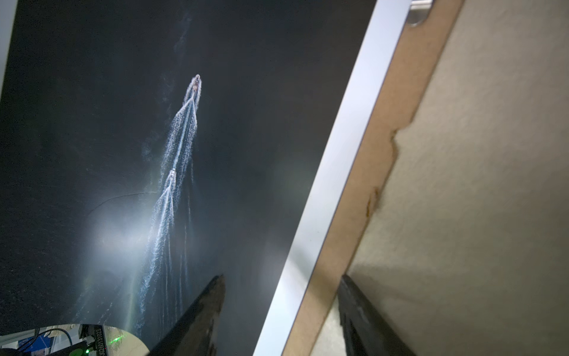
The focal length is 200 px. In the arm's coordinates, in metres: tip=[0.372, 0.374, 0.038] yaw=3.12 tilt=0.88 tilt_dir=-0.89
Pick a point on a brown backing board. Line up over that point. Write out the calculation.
Brown backing board: pixel (423, 40)
Going straight down, the gripper lands at: (294, 282)
Error right in the image ≈ 0.065 m
Error up in the image ≈ 0.095 m
Image right, in the arm's axes = (cos(yaw), sin(yaw)) = (cos(3.12), sin(3.12)) = (-1.000, 0.022)
Image up, in the arm's axes = (-sin(yaw), cos(yaw)) = (-0.022, -1.000)
Move = error right × image right + error up × image up = 0.065 × (-1.000, 0.022) + 0.095 × (-0.022, -1.000) = (-0.067, -0.094) m
Goal = tip + move = (0.372, 0.374) + (-0.067, -0.094) = (0.305, 0.280) m
Distance to move = √((-0.067)² + (-0.094)²) = 0.115 m
Lined up already (within 0.02 m)? 0.115 ≥ 0.02, so no
